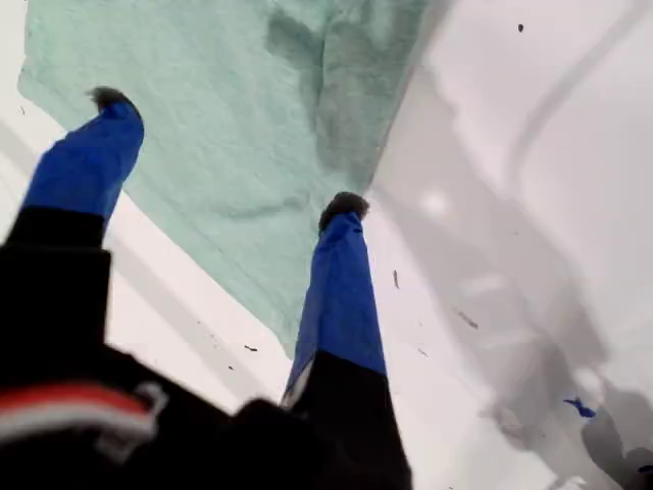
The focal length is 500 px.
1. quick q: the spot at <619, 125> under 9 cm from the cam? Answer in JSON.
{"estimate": false}
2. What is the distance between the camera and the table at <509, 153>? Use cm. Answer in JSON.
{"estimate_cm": 21.1}
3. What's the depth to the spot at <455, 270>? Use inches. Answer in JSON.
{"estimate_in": 9.7}
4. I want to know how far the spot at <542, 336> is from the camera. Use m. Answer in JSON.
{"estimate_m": 0.245}
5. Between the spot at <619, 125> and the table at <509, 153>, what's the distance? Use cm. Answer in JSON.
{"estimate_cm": 4.0}
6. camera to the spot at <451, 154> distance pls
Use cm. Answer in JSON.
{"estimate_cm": 22.0}
